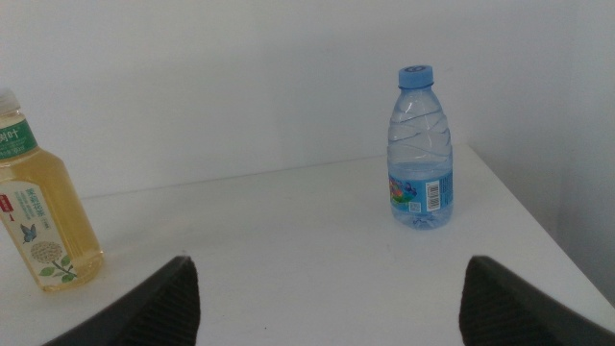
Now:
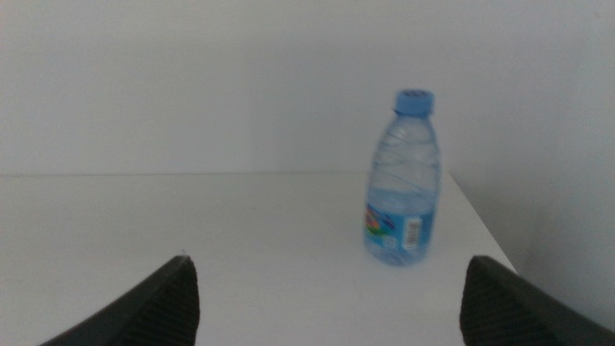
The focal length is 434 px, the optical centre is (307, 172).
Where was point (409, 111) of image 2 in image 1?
[412, 86]
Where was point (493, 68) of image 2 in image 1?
[493, 40]
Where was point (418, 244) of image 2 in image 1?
[441, 206]
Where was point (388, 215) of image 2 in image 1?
[409, 182]
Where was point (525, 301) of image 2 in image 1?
on the gripper
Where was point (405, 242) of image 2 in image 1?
[429, 206]
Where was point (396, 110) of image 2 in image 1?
[400, 86]
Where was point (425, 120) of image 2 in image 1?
[428, 91]
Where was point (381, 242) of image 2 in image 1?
[407, 209]
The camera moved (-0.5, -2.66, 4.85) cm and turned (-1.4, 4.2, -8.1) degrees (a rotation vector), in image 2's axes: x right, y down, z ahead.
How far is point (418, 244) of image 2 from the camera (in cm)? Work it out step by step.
In image 1: (441, 206)
Lens distortion: small
With the camera's turn undone = (441, 206) rotated by (1.4, -4.2, 8.1) degrees = (402, 211)
Disparity in y = 211 - 244 = -33 px
Pixels from centre = 211 - 172 = 39 px
Depth = (focal length * move down - pixels from centre * move ahead) / disparity = (434 * (-2.66) - 39 * 4.85) / (-33) = (-1154.44 - 189.15) / (-33) = -1343.59 / (-33) = 40.7 cm
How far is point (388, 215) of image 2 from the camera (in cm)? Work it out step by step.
In image 1: (409, 182)
Lens distortion: small
With the camera's turn undone = (409, 182) rotated by (1.4, -4.2, 8.1) degrees = (374, 183)
Disparity in y = 183 - 215 = -32 px
Pixels from centre = 183 - 172 = 11 px
Depth = (focal length * move down - pixels from centre * move ahead) / disparity = (434 * (-2.66) - 11 * 4.85) / (-32) = (-1154.44 - 53.35) / (-32) = -1207.79 / (-32) = 37.7 cm
